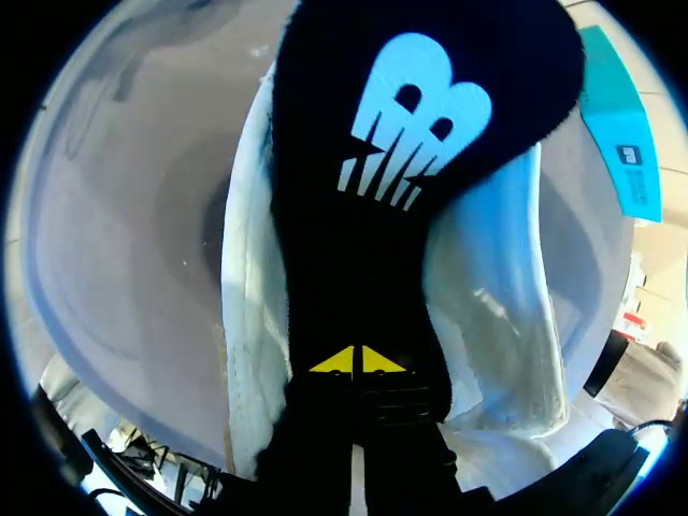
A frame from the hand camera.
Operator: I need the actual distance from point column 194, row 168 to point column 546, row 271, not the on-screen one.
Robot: ~32.1 cm.
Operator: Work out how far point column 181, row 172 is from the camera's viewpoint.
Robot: ~10.2 cm.
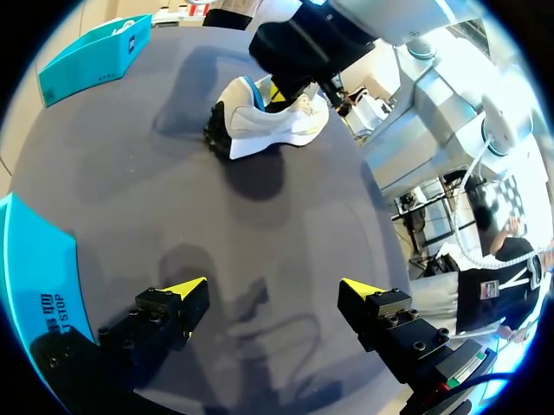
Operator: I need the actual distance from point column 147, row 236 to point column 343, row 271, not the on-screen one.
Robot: ~30.4 cm.
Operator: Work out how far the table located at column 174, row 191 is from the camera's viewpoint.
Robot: ~22.3 cm.
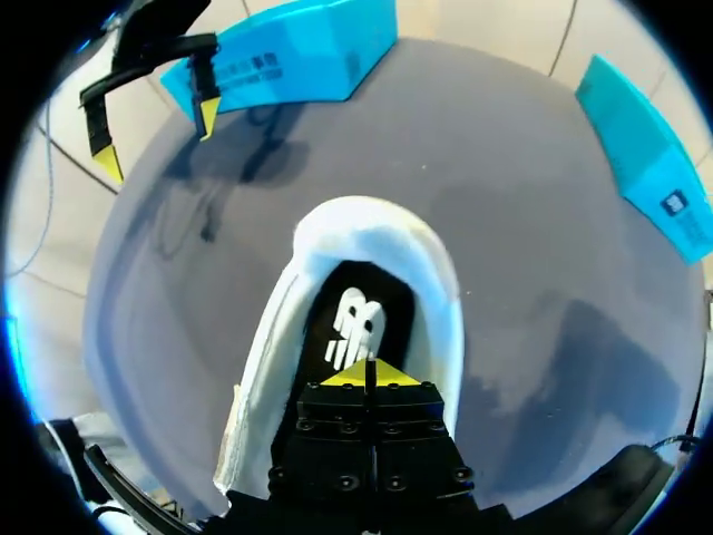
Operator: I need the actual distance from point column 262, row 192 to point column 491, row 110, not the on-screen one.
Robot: ~29.6 cm.
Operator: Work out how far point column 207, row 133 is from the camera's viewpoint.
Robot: ~14.0 cm.
